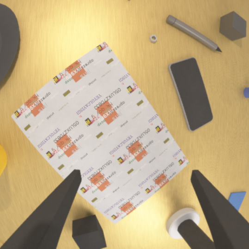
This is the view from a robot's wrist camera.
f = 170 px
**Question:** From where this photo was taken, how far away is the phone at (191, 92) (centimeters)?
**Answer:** 31.8 cm

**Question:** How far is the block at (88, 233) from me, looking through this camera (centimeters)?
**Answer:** 26.3 cm

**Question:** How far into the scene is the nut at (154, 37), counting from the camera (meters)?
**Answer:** 0.292 m

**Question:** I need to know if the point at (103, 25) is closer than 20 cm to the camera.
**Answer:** nope

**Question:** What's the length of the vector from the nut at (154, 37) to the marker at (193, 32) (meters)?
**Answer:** 0.086 m

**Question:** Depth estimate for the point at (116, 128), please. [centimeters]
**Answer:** 30.2 cm

